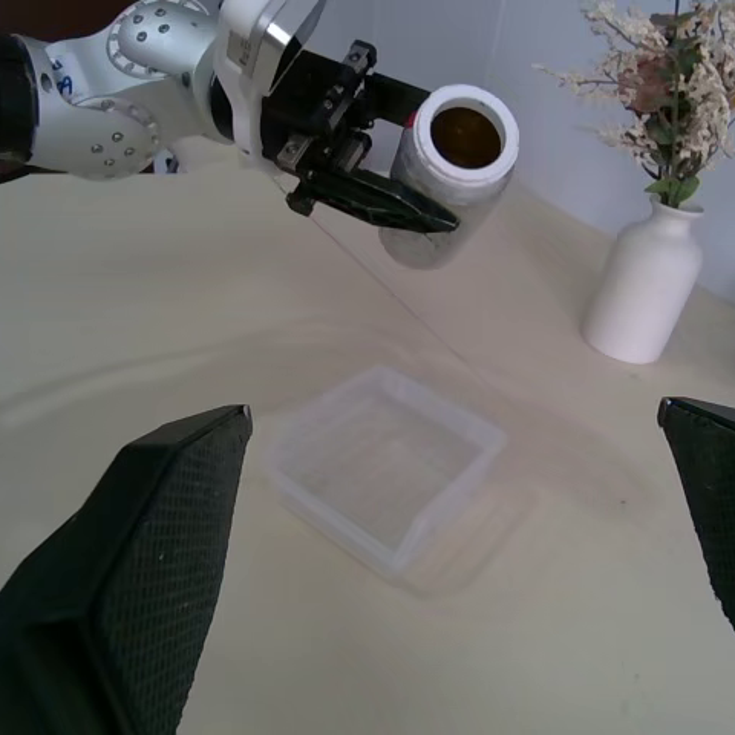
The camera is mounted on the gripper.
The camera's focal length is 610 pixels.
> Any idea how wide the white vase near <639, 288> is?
3.0 inches
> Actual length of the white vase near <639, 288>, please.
5.5 inches
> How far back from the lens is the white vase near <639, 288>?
21.0 inches
